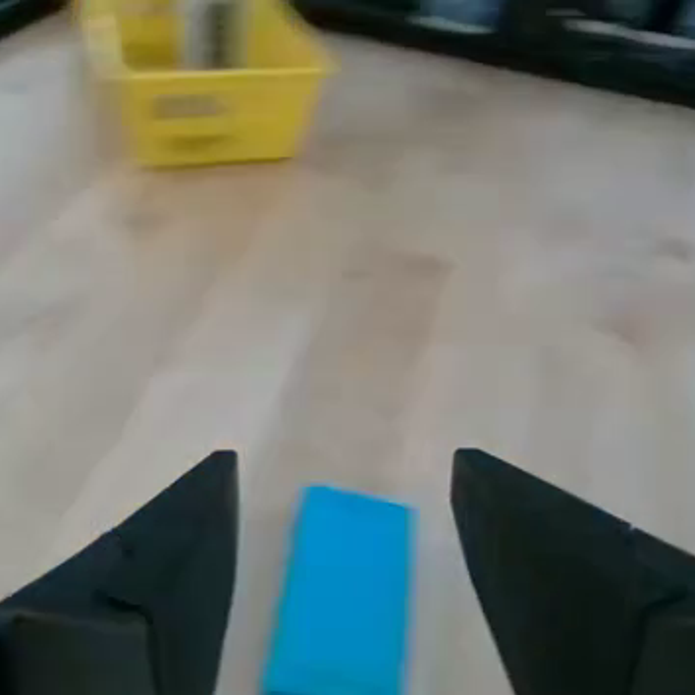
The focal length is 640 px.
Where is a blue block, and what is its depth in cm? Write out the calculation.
Pixel: (338, 648)
Opposite edges: (284, 595), (408, 602)
Span in the image = √((408 - 284)² + (602 - 595)²) = 124 px
Actual span ≈ 3.4 cm
Distance = focal length · actual span / span in the image = 640 · 3.4 / 124 = 17.5 cm
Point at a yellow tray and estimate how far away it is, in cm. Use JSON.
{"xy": [203, 116], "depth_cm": 32.9}
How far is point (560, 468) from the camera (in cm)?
23.0
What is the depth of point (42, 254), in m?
0.292
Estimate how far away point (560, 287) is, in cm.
30.6
